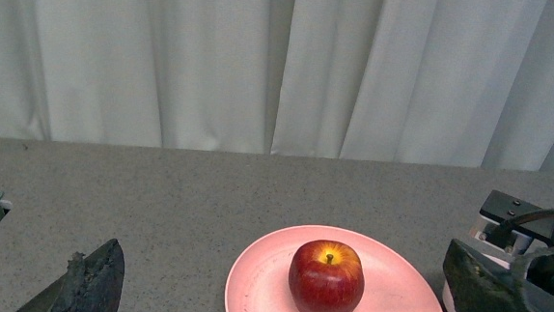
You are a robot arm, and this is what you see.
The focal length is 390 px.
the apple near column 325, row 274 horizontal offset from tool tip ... 6.7 centimeters to the right
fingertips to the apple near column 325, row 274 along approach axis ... 19.3 centimeters
